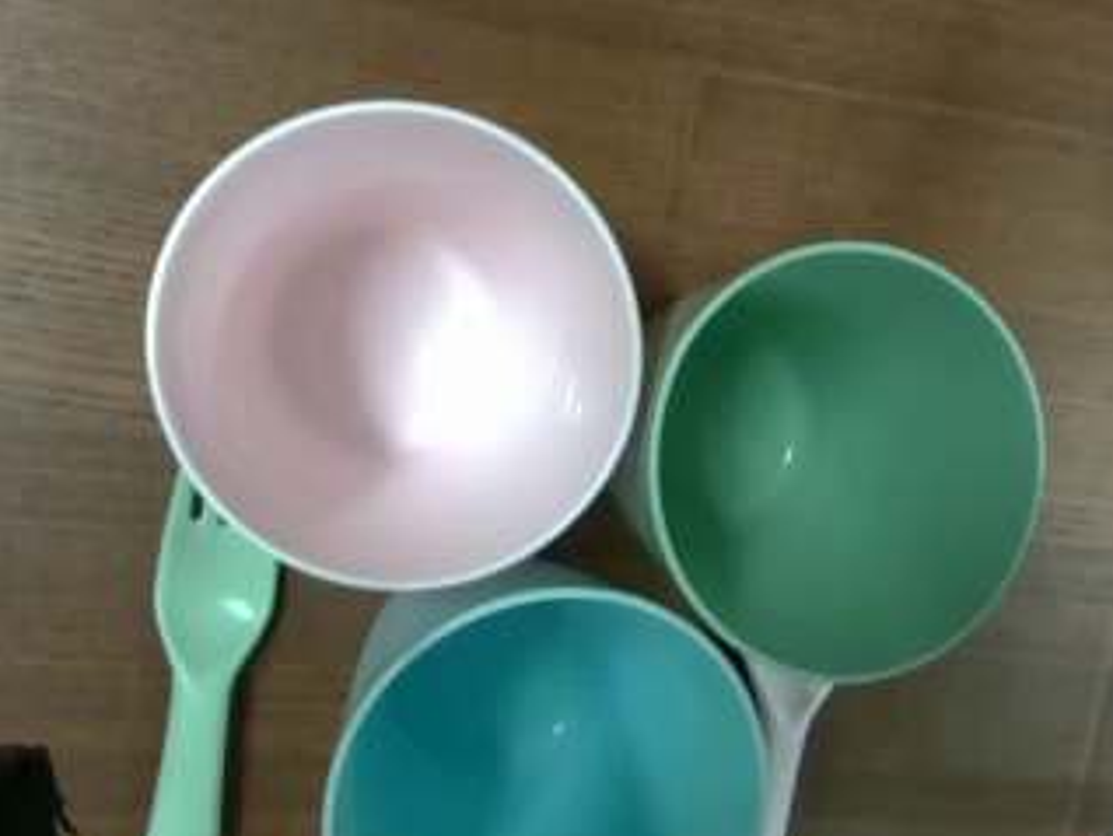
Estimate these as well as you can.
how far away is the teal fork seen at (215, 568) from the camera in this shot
About 24.7 cm
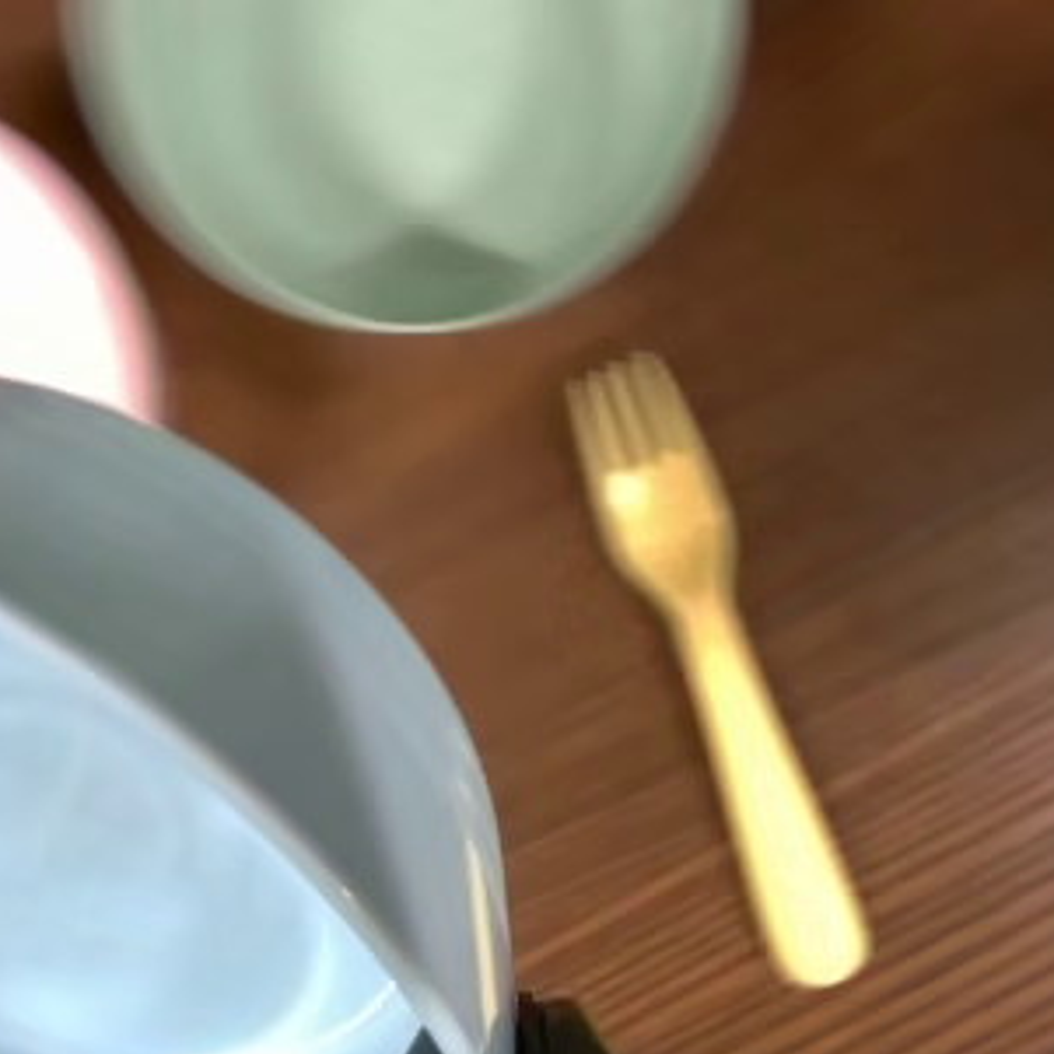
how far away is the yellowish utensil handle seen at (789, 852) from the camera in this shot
About 28.4 cm
